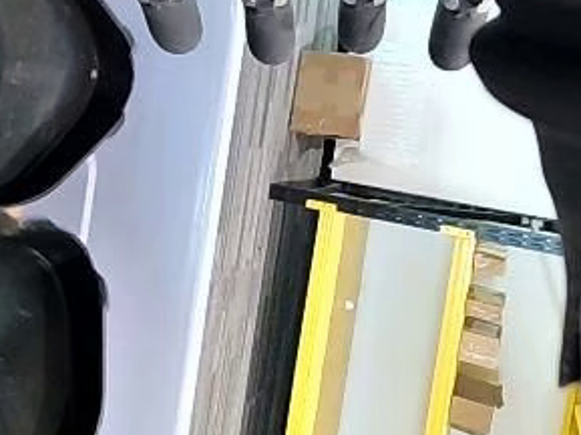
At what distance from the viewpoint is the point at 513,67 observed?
62 millimetres

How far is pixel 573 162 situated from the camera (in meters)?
0.060

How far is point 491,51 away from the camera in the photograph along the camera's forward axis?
0.066 m

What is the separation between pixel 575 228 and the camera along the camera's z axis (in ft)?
0.209

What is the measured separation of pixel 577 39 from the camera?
0.183 ft
